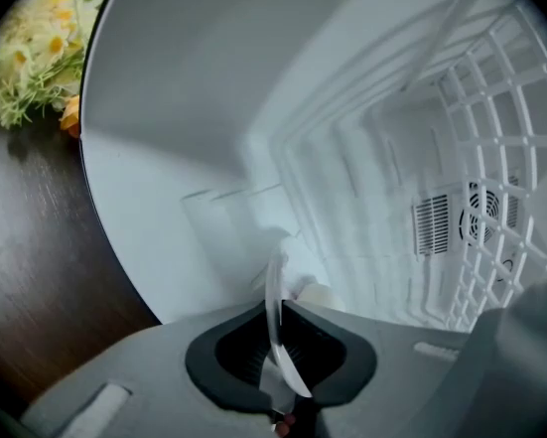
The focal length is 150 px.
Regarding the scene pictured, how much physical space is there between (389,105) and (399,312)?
330 mm

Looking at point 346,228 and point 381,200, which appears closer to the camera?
point 381,200

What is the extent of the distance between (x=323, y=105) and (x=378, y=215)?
0.497 ft

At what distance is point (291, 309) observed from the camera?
0.09m

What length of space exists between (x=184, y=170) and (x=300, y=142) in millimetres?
156

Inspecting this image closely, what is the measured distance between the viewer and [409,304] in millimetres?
183

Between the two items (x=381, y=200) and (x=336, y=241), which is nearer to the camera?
(x=381, y=200)

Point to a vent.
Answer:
(461, 219)

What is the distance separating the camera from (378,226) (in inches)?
7.10

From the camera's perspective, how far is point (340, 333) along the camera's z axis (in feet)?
0.18

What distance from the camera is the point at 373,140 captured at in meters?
0.15

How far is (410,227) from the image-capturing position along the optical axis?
159 mm

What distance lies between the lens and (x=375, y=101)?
0.13 m

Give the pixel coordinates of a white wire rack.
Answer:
[501,124]

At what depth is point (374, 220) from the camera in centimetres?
18.1

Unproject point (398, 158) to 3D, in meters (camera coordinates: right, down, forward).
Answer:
(0.149, -0.076, 0.142)

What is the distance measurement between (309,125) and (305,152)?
35 millimetres

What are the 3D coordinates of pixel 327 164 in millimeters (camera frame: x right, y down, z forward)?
(69, -72, 184)

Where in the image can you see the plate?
[275,308]

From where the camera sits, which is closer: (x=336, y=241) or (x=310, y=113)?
(x=310, y=113)
